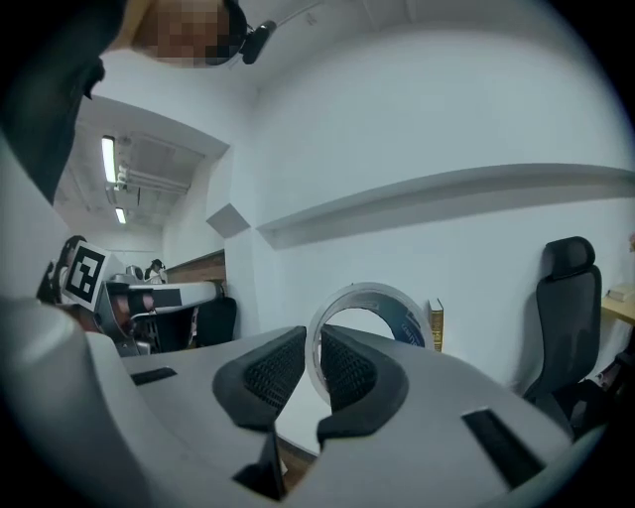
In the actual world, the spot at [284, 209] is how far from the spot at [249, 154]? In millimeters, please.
605 millimeters

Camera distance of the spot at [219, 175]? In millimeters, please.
933 millimeters

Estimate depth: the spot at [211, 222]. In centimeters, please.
100.1 centimeters

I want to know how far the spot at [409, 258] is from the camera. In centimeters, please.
64.0 centimeters

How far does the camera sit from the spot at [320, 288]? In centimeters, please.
86.6 centimeters

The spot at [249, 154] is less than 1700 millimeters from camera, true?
Yes

